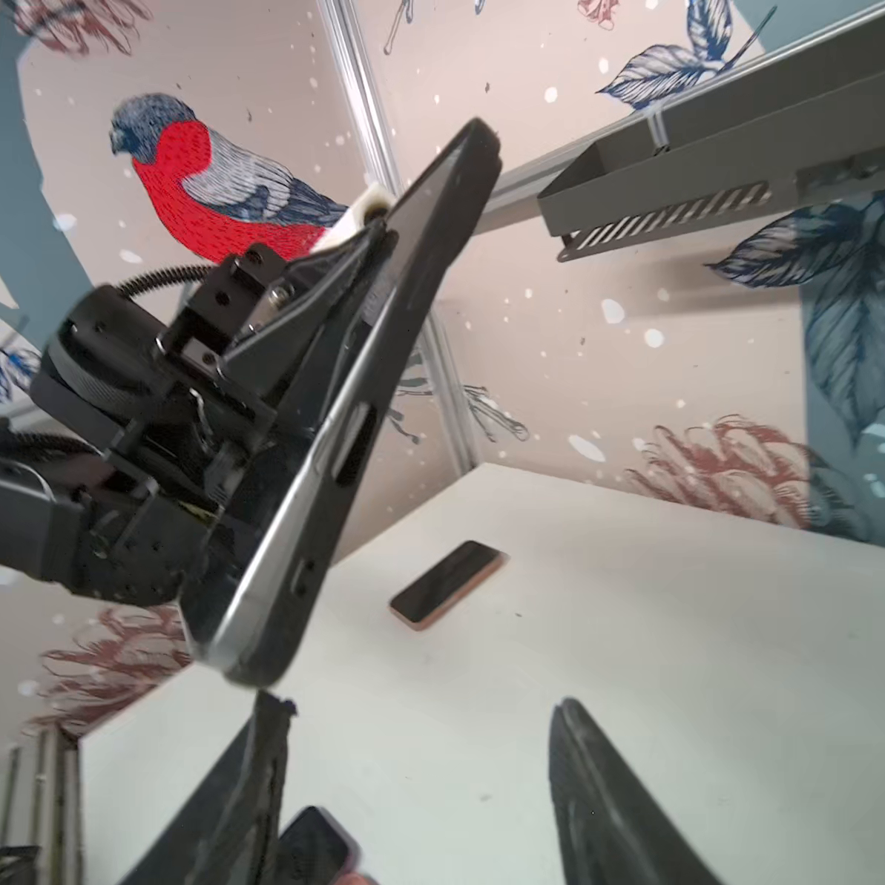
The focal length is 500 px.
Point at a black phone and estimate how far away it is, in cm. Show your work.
Location: (473, 561)
Endpoints: (401, 619), (491, 547)
Size in the image = sqrt((491 - 401)^2 + (619 - 547)^2) = 115 px
True size ≈ 14.9 cm
Depth = focal length * true size / size in the image = 500 * 14.9 / 115 = 64.8 cm
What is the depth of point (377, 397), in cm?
12.2
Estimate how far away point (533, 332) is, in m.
0.756
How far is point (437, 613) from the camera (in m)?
0.596
